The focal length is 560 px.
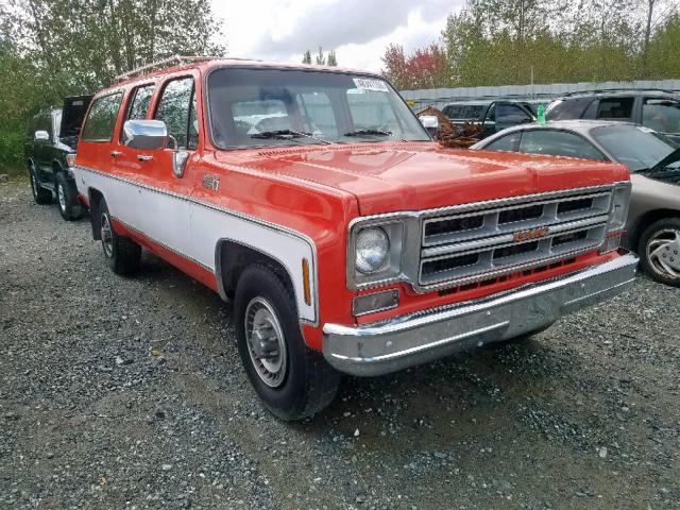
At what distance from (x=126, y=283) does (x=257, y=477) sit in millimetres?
3613

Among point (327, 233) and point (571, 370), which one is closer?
point (327, 233)

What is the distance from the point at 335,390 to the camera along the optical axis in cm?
286

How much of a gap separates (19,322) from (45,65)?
51.2 feet

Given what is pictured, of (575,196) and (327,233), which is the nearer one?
(327,233)

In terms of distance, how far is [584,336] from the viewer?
4.20 meters

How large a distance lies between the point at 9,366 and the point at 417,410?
2.83 meters

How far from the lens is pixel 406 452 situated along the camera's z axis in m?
2.85

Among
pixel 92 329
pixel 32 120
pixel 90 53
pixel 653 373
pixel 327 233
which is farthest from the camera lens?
pixel 90 53

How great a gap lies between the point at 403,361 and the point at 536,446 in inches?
41.4

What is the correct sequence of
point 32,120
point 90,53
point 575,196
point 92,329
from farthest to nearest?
point 90,53
point 32,120
point 92,329
point 575,196

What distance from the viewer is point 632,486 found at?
2564mm

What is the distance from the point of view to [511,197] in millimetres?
2633

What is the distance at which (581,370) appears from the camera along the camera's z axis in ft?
12.0

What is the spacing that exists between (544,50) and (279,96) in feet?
83.5

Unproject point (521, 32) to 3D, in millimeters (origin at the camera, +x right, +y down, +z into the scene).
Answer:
(8530, -10481, 26203)

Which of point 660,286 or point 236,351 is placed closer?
point 236,351

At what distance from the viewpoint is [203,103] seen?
3516 mm

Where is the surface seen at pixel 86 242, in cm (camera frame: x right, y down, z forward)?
(-349, -17, 767)

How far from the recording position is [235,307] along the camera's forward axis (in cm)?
323

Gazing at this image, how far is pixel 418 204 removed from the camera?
2.36 m

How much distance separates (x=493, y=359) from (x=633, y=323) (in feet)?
4.62

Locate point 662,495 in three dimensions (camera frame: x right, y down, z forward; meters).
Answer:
(1.45, 1.08, 2.50)
